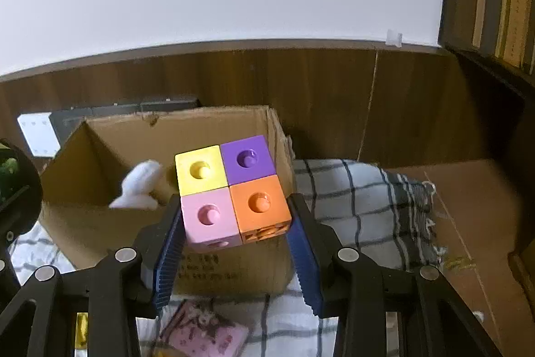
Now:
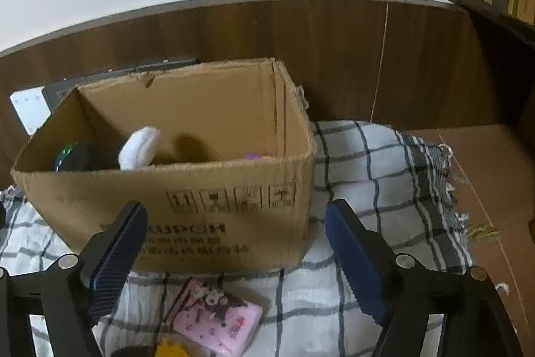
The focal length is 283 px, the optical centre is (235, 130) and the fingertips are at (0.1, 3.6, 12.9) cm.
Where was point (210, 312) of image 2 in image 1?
[202, 331]
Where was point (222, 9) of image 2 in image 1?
[222, 54]
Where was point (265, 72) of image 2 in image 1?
[260, 119]
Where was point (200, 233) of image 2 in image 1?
[196, 262]
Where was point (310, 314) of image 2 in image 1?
[291, 336]
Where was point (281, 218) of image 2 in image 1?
[267, 250]
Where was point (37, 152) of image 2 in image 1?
[51, 178]
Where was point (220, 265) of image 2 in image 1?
[212, 290]
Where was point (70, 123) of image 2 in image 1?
[79, 154]
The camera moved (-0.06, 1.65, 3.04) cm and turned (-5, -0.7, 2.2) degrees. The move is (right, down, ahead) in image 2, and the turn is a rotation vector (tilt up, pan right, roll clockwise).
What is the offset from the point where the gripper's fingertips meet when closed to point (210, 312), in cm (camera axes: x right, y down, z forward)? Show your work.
Match in image 1: (202, 331)
Lens distortion: too large to triangulate
Estimated depth: about 20.0 cm
Right of the camera: about -2.1 cm
Down from the camera: about 15.3 cm
From the fingertips = (right, down, depth) - fingertips = (-2.1, 15.3, 20.0) - (0.1, 3.6, 12.9) = (-2.2, 11.7, 7.1) cm
Between the fingers? no
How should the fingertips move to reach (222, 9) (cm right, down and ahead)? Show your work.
Match in image 1: (222, 54)
Lens distortion: too large to triangulate
Estimated depth: about 30.6 cm
Right of the camera: about -1.5 cm
Down from the camera: about -14.0 cm
From the fingertips = (right, down, depth) - fingertips = (-1.5, -14.0, 30.6) - (0.1, 3.6, 12.9) = (-1.6, -17.6, 17.7) cm
Between the fingers? no
